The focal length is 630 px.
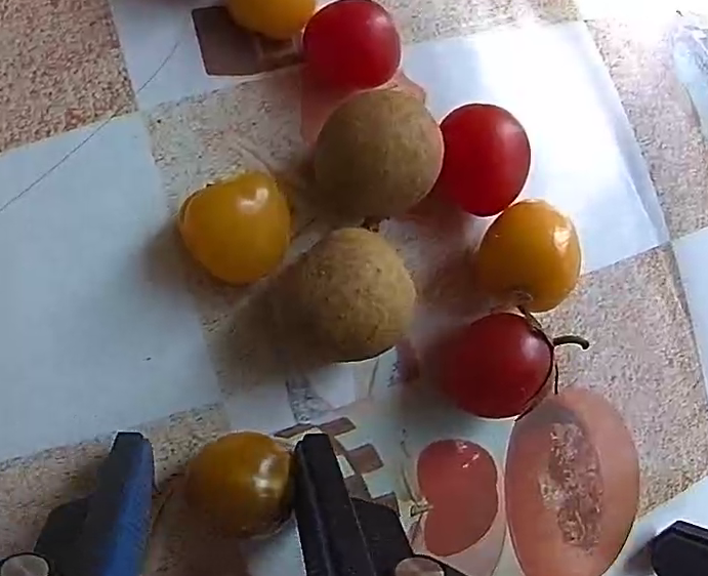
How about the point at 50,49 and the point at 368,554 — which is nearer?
the point at 368,554

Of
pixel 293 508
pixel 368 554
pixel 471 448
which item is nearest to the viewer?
pixel 368 554

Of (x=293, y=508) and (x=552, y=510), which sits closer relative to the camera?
(x=293, y=508)

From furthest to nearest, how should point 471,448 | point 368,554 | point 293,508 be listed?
point 471,448, point 293,508, point 368,554

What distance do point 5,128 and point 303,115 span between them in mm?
67

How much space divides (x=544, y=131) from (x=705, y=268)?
0.203ft

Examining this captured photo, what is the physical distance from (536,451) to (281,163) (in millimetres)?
87

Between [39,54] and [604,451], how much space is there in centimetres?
16.3

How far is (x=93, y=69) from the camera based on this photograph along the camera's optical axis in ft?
0.415

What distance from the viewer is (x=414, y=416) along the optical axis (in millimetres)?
134

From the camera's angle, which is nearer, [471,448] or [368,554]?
[368,554]

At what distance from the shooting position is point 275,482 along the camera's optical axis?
4.42 inches

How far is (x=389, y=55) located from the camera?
128mm

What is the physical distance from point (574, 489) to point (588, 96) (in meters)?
0.099

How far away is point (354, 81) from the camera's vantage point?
13.1cm

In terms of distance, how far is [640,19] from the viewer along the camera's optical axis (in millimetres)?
168

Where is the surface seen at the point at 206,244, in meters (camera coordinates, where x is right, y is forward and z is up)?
(-0.027, 0.114, 0.008)

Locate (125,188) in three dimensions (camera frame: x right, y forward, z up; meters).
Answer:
(-0.047, 0.125, 0.021)

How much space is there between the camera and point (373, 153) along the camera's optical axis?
0.118 m

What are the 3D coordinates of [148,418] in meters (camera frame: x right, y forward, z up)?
(-0.041, 0.120, -0.026)

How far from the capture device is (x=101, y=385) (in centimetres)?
11.9

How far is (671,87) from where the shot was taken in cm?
16.6

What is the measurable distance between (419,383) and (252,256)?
46mm
